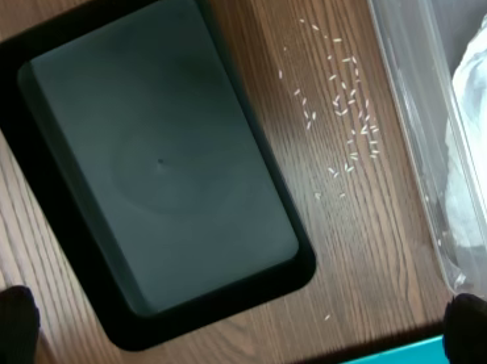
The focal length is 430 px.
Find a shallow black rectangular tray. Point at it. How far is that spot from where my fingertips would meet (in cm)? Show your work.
Where the fingertips would meet: pixel (239, 311), depth ≈ 9.5 cm
Shallow black rectangular tray: pixel (138, 329), depth ≈ 38.5 cm
Ahead = object depth − fingertip depth = 38.5 − 9.5 = 29.0 cm
Right of the fingertips ≈ -9.4 cm
Down from the fingertips ≈ 11.9 cm
Straight-line distance = √(ahead² + right² + down²) = √(29.0² + (-9.4)² + 11.9²) = 32.7 cm
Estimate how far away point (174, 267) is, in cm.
38.6
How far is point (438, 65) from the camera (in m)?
0.285
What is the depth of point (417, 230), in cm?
37.9
